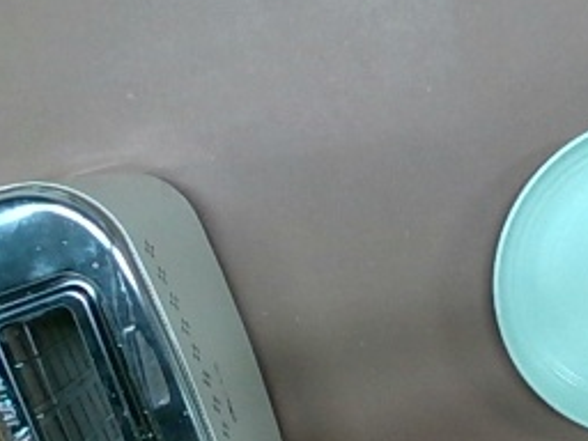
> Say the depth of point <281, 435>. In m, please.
Approximately 0.568 m
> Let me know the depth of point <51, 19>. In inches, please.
Approximately 21.9 in
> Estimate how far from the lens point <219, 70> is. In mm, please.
Approximately 550 mm
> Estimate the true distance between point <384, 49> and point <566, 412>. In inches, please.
Approximately 9.7 in
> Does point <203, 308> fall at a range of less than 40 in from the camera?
Yes
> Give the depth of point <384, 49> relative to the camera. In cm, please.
Approximately 54.2 cm
